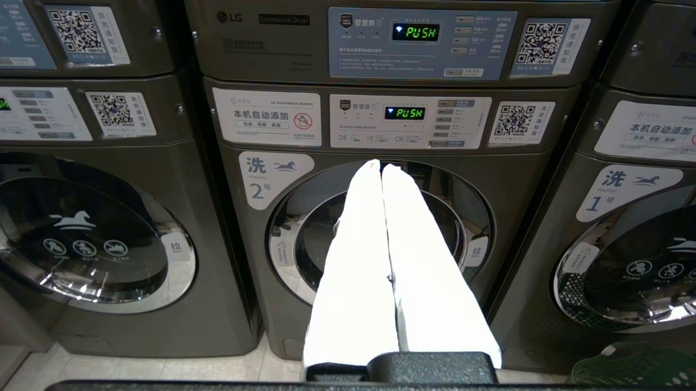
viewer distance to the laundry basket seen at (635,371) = 40.0 inches
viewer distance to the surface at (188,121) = 27.1 inches
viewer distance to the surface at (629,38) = 22.4 inches
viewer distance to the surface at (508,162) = 27.8 inches
